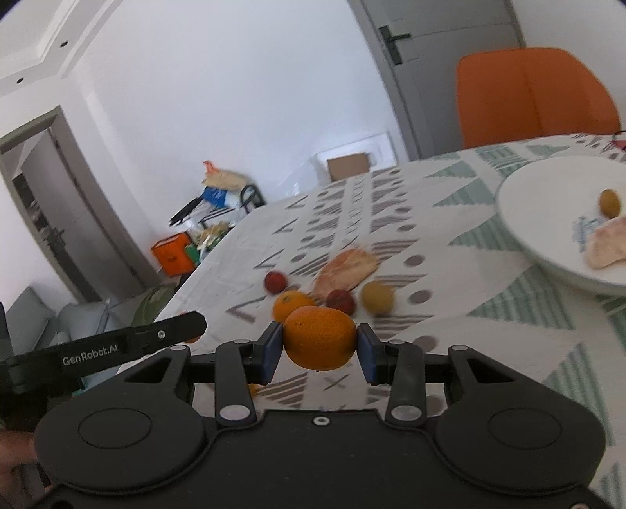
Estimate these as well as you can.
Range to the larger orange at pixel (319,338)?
4.8 inches from the camera.
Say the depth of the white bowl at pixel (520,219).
Approximately 8.1 inches.
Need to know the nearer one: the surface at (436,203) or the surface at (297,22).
Going with the surface at (436,203).
